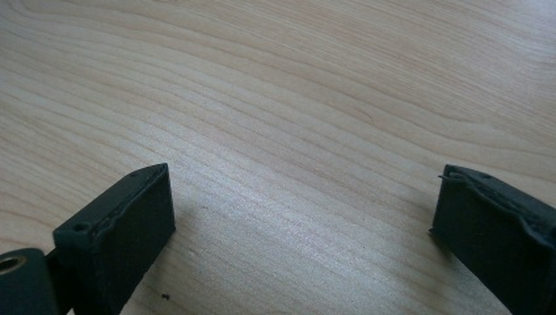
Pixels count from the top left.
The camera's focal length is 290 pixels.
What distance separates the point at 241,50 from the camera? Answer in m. 0.135 metres
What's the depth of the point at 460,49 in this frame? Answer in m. 0.135 metres
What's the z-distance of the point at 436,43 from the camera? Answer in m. 0.136 metres
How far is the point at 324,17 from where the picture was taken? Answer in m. 0.145 metres
